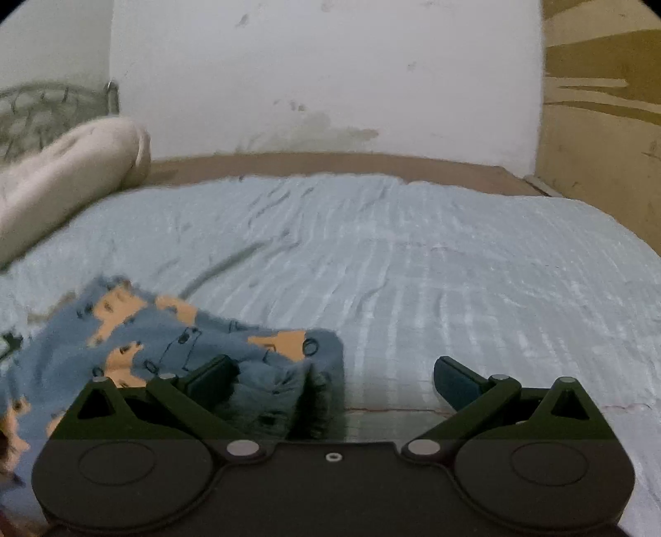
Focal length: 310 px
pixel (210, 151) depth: 56 in
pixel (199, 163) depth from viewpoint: 47 in
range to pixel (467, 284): 10 in
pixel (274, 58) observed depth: 44 in
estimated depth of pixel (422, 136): 47 in
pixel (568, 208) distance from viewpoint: 18 in
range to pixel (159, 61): 45 in
